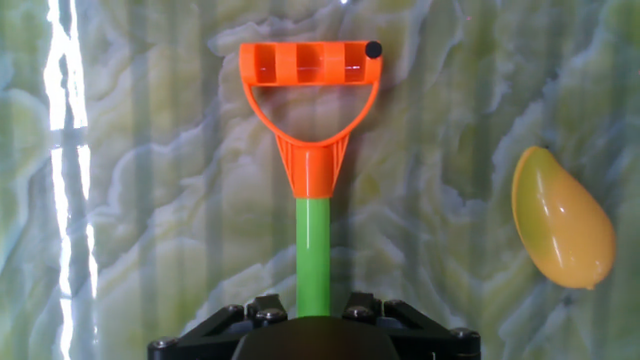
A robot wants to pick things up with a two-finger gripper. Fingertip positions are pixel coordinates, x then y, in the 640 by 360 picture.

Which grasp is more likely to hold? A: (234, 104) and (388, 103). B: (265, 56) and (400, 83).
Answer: A

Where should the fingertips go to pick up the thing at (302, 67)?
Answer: [[261, 158], [364, 156]]

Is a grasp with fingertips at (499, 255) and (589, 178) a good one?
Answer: Yes

